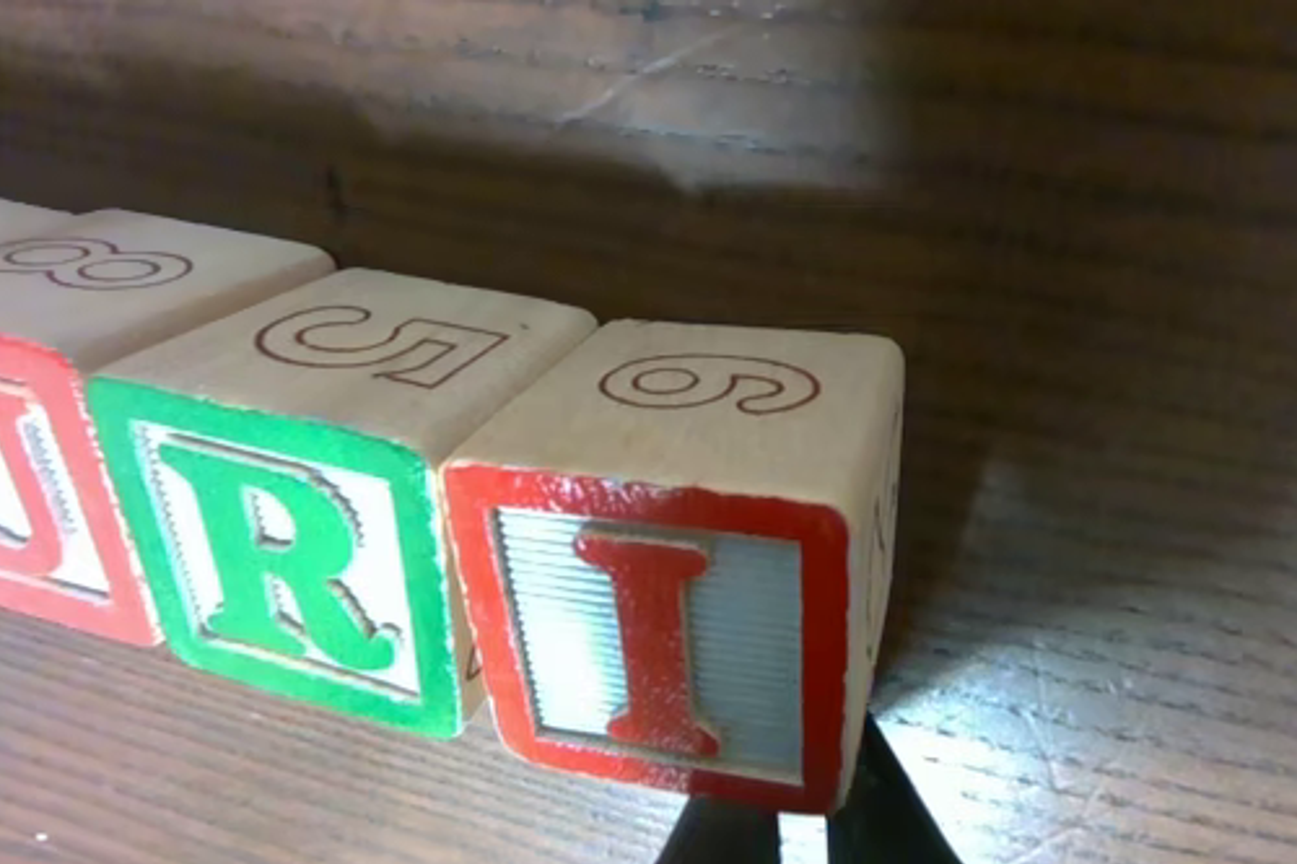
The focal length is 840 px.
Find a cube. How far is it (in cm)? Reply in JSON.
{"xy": [675, 483], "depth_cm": 5.7}
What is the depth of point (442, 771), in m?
0.126
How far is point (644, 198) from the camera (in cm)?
7.7
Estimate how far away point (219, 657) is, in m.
0.075
